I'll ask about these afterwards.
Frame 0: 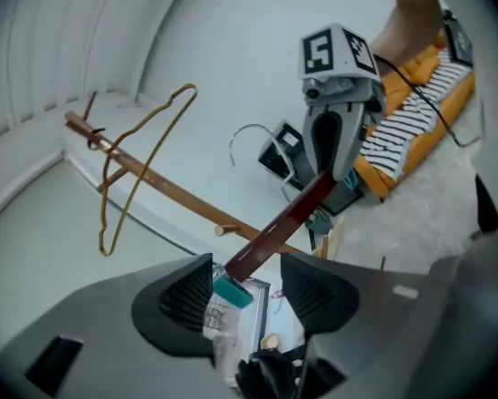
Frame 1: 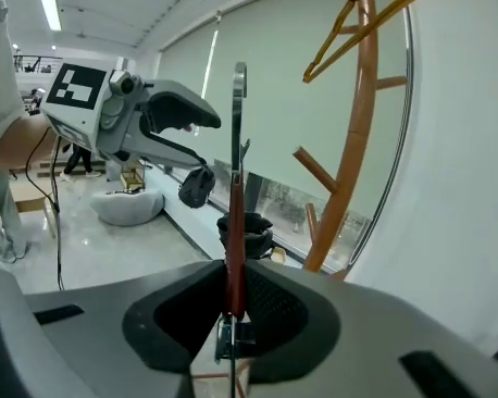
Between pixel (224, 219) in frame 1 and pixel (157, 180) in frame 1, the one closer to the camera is pixel (224, 219) in frame 1.
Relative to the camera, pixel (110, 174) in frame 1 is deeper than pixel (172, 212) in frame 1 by 49.9 centimetres.
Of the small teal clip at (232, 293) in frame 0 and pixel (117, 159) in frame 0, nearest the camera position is the small teal clip at (232, 293) in frame 0.
